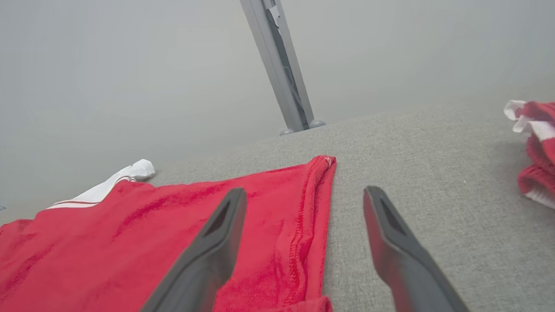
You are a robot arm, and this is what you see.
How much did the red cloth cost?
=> Can't tell from the photo.
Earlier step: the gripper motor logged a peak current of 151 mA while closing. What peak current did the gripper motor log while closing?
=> The gripper motor logged a peak current of 151 mA.
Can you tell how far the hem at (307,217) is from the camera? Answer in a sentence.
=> Its depth is about 21.2 cm.
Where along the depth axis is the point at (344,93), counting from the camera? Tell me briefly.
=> 64.7 cm or so.
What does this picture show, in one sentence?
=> A gripper with two dark fingers is held over a grey surface with red and white cloth items on it, and a metal post stands behind them.
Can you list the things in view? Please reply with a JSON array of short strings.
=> ["red cloth with white trim", "crumpled red and white cloth", "grey surface", "grey metal post", "pale grey wall", "two dark gripper fingers"]
